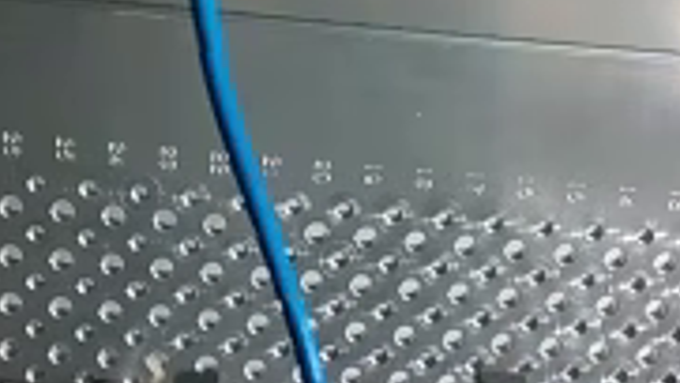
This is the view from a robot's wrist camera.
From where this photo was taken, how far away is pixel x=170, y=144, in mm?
439 mm from the camera.
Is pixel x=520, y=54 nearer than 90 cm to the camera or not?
yes
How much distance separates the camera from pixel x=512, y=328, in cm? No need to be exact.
I'd estimate 46 cm.
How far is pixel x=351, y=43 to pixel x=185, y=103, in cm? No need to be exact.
It's about 7 cm.
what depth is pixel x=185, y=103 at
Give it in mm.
It's about 435 mm away.
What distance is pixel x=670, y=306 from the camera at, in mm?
That's 457 mm.
